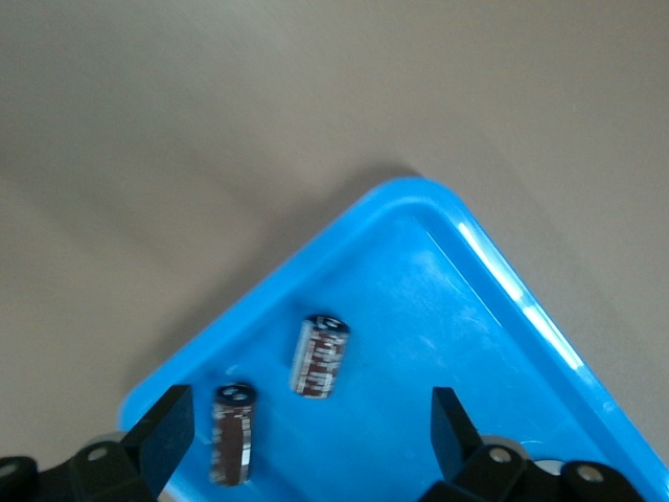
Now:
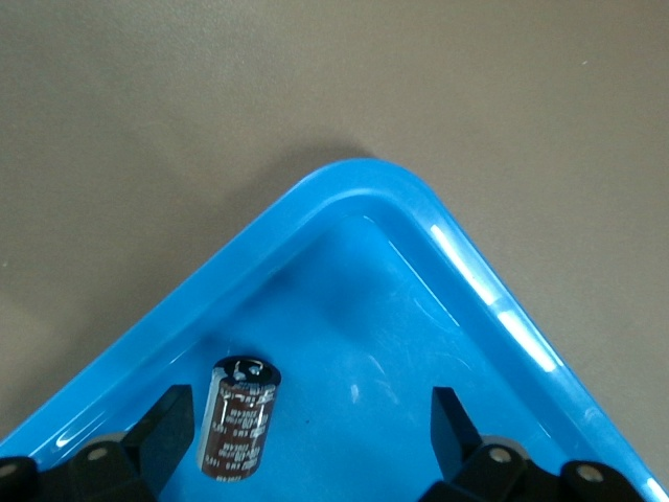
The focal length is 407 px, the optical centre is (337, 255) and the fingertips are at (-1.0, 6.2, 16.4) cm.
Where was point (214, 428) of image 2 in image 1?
[306, 360]
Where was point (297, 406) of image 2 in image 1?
[358, 353]
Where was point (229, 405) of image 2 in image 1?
[316, 344]
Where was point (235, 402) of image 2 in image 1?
[320, 342]
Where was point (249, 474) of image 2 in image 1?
[327, 395]
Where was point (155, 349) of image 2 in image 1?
[261, 310]
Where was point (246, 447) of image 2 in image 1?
[326, 375]
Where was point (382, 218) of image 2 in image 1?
[424, 217]
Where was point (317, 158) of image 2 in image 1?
[379, 175]
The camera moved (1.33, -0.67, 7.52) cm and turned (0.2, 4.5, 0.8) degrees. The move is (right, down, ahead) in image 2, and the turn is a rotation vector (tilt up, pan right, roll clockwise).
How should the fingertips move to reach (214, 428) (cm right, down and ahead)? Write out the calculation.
In image 1: (306, 360)
Lens distortion: small
With the camera's turn undone = (306, 360) rotated by (-0.2, -4.5, -0.8) degrees = (275, 363)
Parallax in y = 363 − 428 = -65 px
Pixels from centre = 363 − 255 = 108 px
Depth = (focal length × move down − pixels from centre × move ahead) / parallax = (407 × (-0.67) − 108 × 7.52) / (-65) = (-272.69 − 812.16) / (-65) = -1084.85 / (-65) = 16.7 cm
Right of the camera = (x − centre x) × depth / focal length = (214 − 337) × 16.7 / 407 = -5.0 cm
Down from the camera = (y − centre y) × depth / focal length = (428 − 255) × 16.7 / 407 = 7.1 cm
Offset = (right, down, depth) − fingertips = (-5.0, 7.1, 16.7) − (-1.0, 6.2, 16.4) = (-4.0, 0.9, 0.3) cm
Between the fingers? maybe
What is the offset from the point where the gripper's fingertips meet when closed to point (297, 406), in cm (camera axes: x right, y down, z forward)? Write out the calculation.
In image 1: (358, 353)
Lens distortion: small
With the camera's turn undone = (358, 353) rotated by (-0.2, -4.5, -0.8) degrees = (327, 354)
Parallax in y = 354 − 406 = -52 px
Pixels from centre = 354 − 255 = 99 px
Depth = (focal length × move down − pixels from centre × move ahead) / parallax = (407 × (-0.67) − 99 × 7.52) / (-52) = (-272.69 − 744.48) / (-52) = -1017.17 / (-52) = 19.6 cm
Right of the camera = (x − centre x) × depth / focal length = (297 − 337) × 19.6 / 407 = -1.9 cm
Down from the camera = (y − centre y) × depth / focal length = (406 − 255) × 19.6 / 407 = 7.3 cm
Offset = (right, down, depth) − fingertips = (-1.9, 7.3, 19.6) − (-1.0, 6.2, 16.4) = (-0.9, 1.1, 3.2) cm
Between the fingers? no
